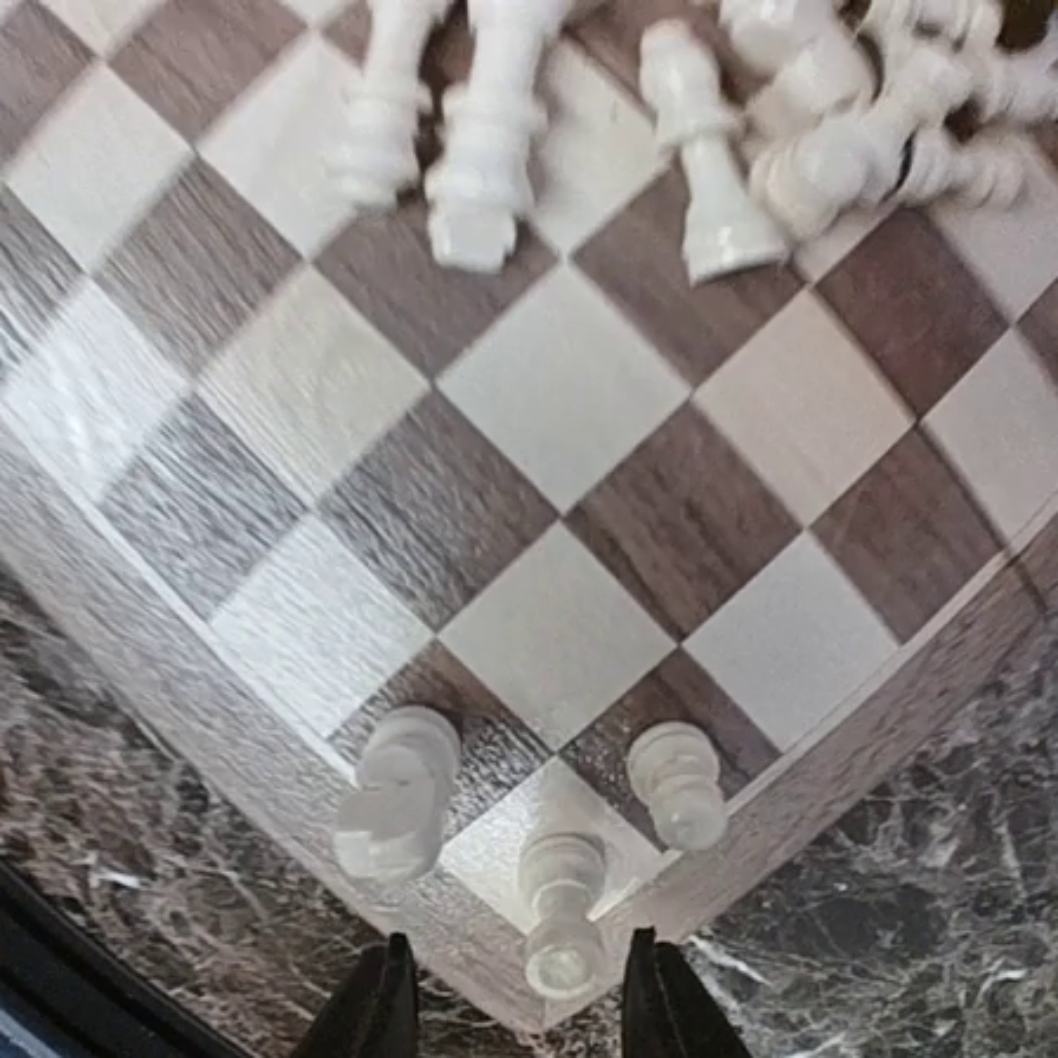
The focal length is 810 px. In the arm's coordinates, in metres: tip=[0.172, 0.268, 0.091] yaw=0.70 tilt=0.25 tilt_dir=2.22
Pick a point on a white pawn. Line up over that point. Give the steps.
White pawn: at (388, 832)
Where the gripper would land: (516, 794)
Offset right in the picture ≈ -0.019 m
Offset up in the picture ≈ 0.012 m, after correcting for the viewing angle (in raw pixels, the point is below the landing spot)
Picture right, in the arm's axes = (cos(yaw), sin(yaw)) = (cos(0.70), sin(0.70)) = (0.765, 0.644)
Picture up, in the arm's axes = (-sin(yaw), cos(yaw)) = (-0.644, 0.765)
Move = offset right * picture right + offset up * picture up = -0.019 * (0.765, 0.644) + 0.012 * (-0.644, 0.765) = (-0.022, -0.003) m
Target = tip + move = (0.172, 0.268) + (-0.022, -0.003) = (0.150, 0.265) m
Length of the move = sqrt((-0.022)^2 + (-0.003)^2) = 0.022 m
Lined up before the move (within 0.02 m)? 0.022 >= 0.02, so no
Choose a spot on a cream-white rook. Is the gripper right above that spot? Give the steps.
Cream-white rook: at (374, 164)
Where the gripper would land: (516, 794)
Offset right in the picture ≈ -0.021 m
Offset up in the picture ≈ 0.107 m
Picture right, in the arm's axes = (cos(yaw), sin(yaw)) = (cos(0.70), sin(0.70)) = (0.765, 0.644)
Picture up, in the arm's axes = (-sin(yaw), cos(yaw)) = (-0.644, 0.765)
Move = offset right * picture right + offset up * picture up = -0.021 * (0.765, 0.644) + 0.107 * (-0.644, 0.765) = (-0.085, 0.068) m
Target = tip + move = (0.172, 0.268) + (-0.085, 0.068) = (0.087, 0.336) m
Length of the move = sqrt((-0.085)^2 + 0.068^2) = 0.109 m
Lined up (within 0.02 m)? 0.109 >= 0.02, so no
